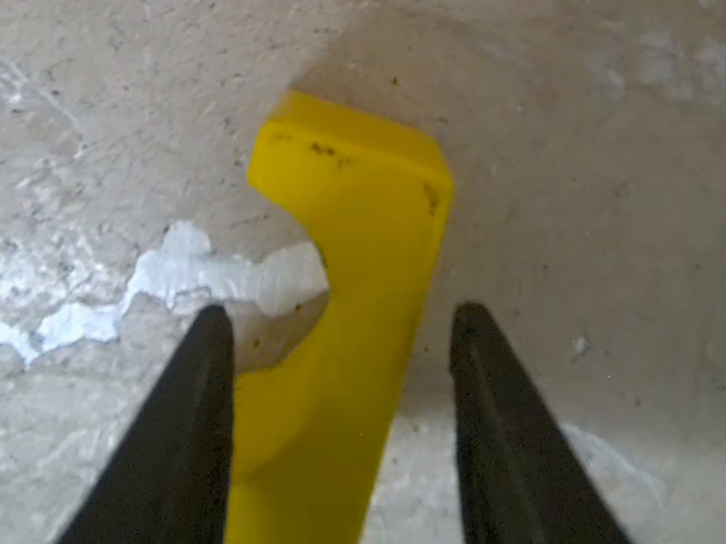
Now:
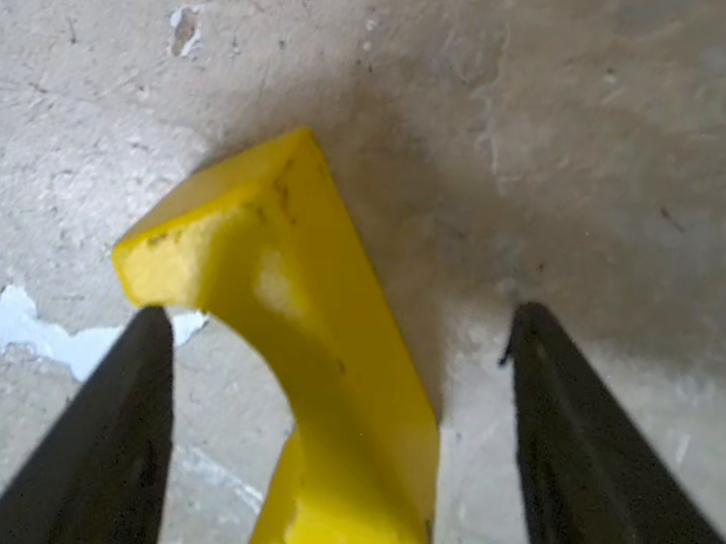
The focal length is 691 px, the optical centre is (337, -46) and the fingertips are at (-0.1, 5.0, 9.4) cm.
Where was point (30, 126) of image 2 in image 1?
[188, 31]
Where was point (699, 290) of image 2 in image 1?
out of view
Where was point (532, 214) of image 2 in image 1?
out of view
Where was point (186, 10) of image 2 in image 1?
out of view
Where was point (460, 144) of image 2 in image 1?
out of view
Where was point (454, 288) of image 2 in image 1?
[671, 111]
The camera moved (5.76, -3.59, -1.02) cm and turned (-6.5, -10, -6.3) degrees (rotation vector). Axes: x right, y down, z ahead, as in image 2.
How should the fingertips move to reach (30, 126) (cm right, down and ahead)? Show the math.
Same point in image 1: (188, 31)
Lens distortion: small
Corrected for the turn = (188, 31) rotated by (6.5, 10, 6.3) degrees = (308, -58)
Parallax in x = 308 - 30 = 278 px
Pixels from centre = 308 - 337 = -29 px
Depth = (focal length × move right - pixels from centre × move ahead) / parallax = (691 × 5.76 - (-29) × (-1.02)) / 278 = (3980.16 - 29.58) / 278 = 3950.58 / 278 = 14.2 cm
Right of the camera ≈ -6.3 cm
Down from the camera ≈ 3.3 cm
From the fingertips = (right, down, depth) - fingertips = (-6.3, 3.3, 14.2) - (-0.1, 5.0, 9.4) = (-6.2, -1.7, 4.8) cm
Is that point where the fingertips would close? no
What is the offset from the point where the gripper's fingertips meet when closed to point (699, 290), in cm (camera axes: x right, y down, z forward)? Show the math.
Same point in image 1: out of view, so can't triangulate
Depth ≈ 11.6 cm
Right of the camera ≈ 6.1 cm
Down from the camera ≈ 5.3 cm
From the fingertips = (right, down, depth) - fingertips = (6.1, 5.3, 11.6) - (-0.1, 5.0, 9.4) = (6.2, 0.3, 2.2) cm
Is that point where the fingertips would close? no
